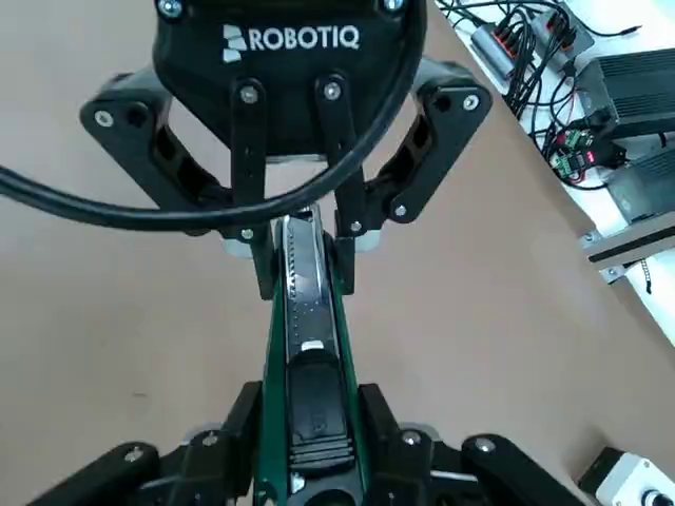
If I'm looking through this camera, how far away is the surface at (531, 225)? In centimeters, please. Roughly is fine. 61 cm
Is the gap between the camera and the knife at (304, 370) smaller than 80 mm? No
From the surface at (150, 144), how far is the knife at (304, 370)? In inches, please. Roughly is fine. 4 in
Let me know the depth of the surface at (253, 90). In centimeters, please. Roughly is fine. 12 cm
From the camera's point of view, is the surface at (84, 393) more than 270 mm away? Yes
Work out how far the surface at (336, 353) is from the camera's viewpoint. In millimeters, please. 151 mm
